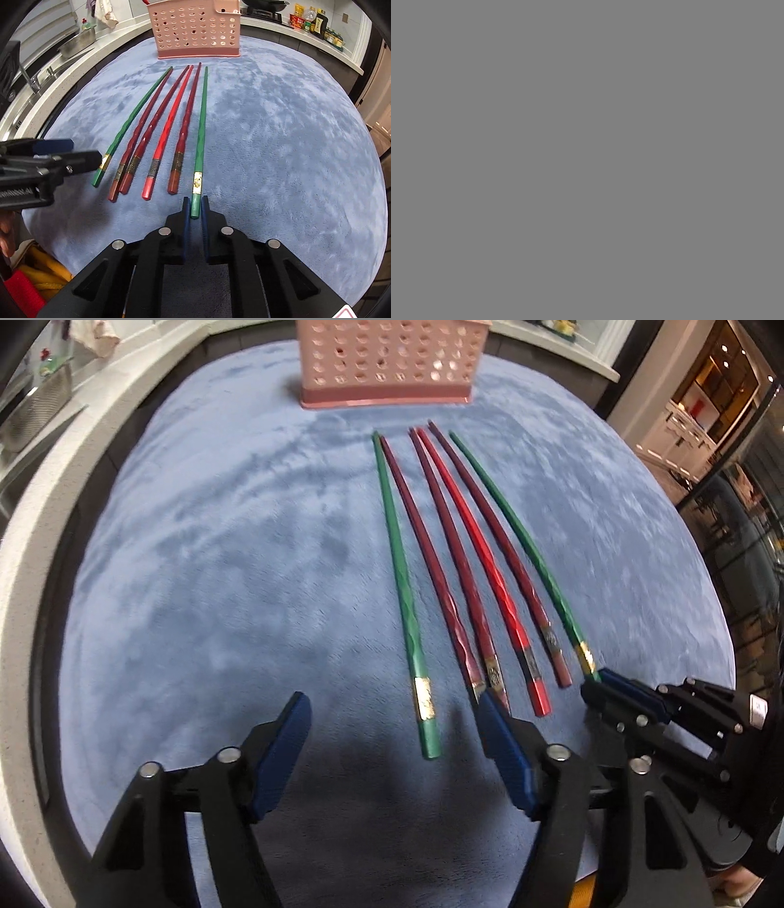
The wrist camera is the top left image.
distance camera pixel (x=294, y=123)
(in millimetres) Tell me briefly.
Looks like 154 mm.
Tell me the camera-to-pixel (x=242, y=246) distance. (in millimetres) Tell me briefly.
I'd estimate 64 mm.
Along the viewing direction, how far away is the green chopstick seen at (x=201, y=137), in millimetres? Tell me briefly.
153 mm.
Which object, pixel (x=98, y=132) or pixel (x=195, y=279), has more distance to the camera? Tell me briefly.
Pixel (x=98, y=132) is further away.
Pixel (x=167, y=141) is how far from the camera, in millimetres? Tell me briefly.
157 mm, roughly.
